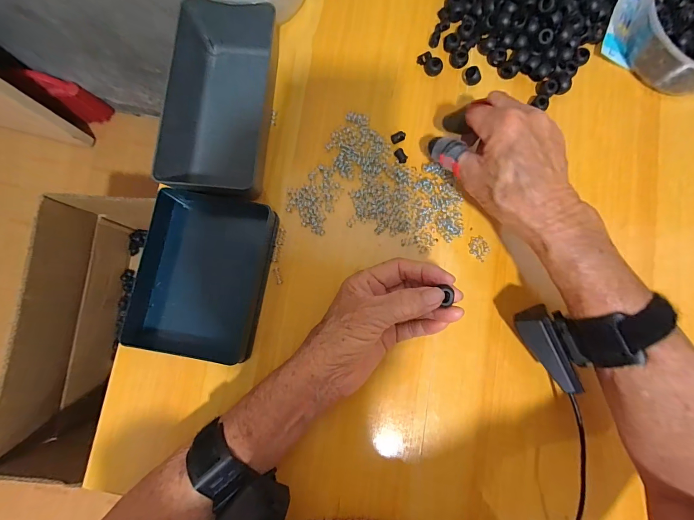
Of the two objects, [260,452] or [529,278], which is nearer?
[260,452]

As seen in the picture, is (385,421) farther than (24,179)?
No

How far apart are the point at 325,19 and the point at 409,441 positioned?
444 mm

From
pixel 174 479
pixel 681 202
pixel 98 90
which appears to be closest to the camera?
pixel 174 479

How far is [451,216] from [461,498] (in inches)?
10.19

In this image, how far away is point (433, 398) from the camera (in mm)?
315

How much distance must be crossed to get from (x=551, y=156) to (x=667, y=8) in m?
0.29

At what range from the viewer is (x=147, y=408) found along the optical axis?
0.31 m

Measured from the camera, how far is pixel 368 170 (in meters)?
0.34

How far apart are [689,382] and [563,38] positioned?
1.080 feet

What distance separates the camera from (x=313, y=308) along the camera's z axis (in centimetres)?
32.8

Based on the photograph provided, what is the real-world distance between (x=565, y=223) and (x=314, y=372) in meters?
0.21

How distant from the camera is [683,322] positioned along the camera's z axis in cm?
32.8

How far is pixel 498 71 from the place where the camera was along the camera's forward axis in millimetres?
363

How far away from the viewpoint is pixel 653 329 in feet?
0.74

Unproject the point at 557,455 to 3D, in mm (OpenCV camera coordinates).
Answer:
(191, 176, 305)

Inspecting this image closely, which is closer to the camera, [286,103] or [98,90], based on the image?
[286,103]

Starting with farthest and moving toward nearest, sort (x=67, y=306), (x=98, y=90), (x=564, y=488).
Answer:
(x=98, y=90) > (x=67, y=306) > (x=564, y=488)

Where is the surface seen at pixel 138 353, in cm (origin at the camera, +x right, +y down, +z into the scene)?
(-19.2, 8.6, 31.1)

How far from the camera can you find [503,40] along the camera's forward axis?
1.154 ft

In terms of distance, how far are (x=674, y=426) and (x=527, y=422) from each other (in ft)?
0.38

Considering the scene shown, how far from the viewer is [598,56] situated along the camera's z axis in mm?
361

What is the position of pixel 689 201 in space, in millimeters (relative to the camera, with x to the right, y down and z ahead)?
(347, -60, 342)
